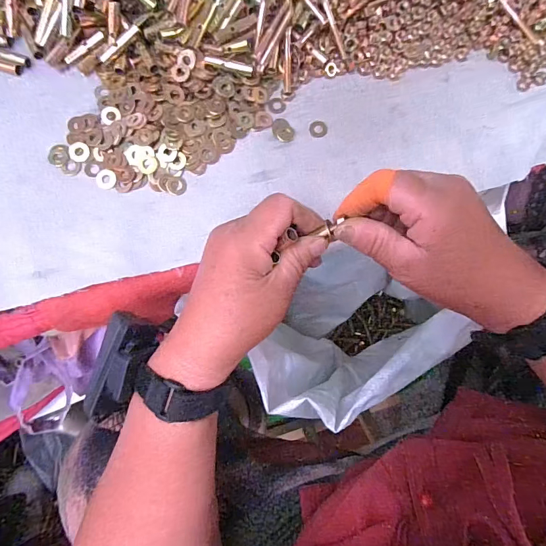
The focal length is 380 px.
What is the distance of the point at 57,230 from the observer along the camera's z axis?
0.316 metres

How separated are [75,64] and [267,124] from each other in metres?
0.187

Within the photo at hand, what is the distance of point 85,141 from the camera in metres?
0.334

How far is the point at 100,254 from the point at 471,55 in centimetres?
40.1

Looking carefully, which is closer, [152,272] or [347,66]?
[152,272]

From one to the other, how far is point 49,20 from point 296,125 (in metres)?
0.236

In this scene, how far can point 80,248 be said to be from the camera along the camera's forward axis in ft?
1.030

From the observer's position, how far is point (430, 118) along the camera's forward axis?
1.172 ft

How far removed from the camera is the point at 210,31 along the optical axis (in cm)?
33.6

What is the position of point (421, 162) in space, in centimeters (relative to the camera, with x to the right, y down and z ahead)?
(13.6, -10.1, 34.8)

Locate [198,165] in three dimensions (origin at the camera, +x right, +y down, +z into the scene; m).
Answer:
(-0.066, -0.096, 0.339)

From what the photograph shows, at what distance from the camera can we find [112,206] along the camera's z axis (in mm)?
325

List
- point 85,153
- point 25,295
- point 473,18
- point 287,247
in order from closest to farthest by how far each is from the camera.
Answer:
point 287,247 → point 25,295 → point 85,153 → point 473,18

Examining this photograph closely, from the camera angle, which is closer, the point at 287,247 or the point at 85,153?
the point at 287,247

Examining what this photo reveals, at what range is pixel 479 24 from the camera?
0.377m

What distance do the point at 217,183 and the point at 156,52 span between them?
132 mm

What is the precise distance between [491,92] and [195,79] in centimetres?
28.4

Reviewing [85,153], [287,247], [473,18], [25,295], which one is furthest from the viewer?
[473,18]

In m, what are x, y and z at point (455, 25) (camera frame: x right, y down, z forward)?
(0.183, -0.247, 0.379)

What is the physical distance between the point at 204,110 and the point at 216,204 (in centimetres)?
8.9

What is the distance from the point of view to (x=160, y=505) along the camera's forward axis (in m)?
0.247

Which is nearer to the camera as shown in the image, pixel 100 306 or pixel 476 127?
pixel 100 306

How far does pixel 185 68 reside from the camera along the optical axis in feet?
1.119
